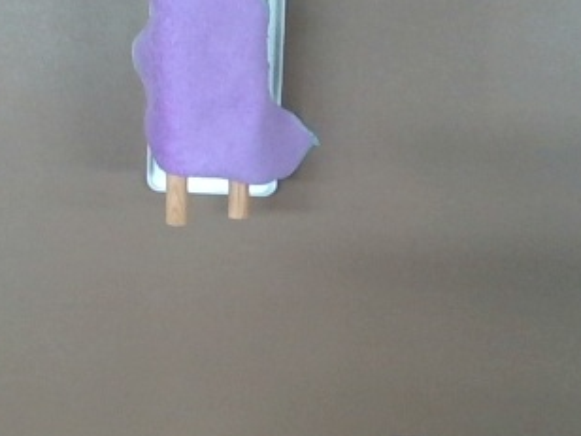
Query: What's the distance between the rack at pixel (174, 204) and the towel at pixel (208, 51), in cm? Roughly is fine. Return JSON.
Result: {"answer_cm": 10}
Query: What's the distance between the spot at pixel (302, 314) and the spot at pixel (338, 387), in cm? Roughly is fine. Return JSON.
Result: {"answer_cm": 7}
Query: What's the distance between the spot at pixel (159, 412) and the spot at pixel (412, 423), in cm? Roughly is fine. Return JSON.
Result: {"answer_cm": 22}
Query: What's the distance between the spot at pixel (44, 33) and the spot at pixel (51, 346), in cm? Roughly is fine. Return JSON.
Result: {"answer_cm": 27}
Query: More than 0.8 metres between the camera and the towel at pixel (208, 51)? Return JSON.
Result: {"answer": false}
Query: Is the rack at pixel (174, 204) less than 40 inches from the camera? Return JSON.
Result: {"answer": true}
